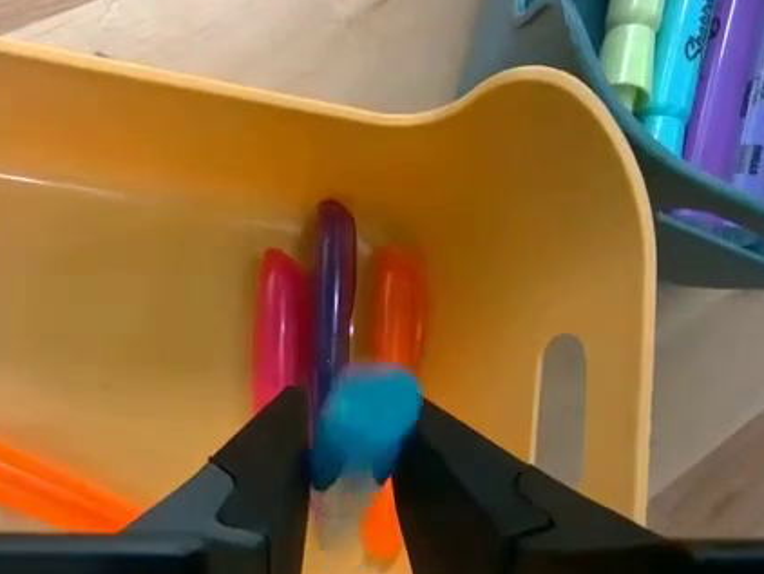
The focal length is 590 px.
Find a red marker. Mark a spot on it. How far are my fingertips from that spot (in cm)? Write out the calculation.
Where the fingertips would meet: pixel (358, 419), depth ≈ 11.0 cm
Red marker: pixel (277, 330), depth ≈ 16.0 cm
Ahead = object depth - fingertip depth = 16.0 - 11.0 = 5.0 cm
Right of the fingertips ≈ -1.7 cm
Down from the fingertips ≈ -1.5 cm
Straight-line distance = √(ahead² + right² + down²) = √(5.0² + (-1.7)² + (-1.5)²) = 5.5 cm
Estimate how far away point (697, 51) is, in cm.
19.3
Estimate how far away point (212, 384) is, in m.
0.16
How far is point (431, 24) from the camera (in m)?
0.19
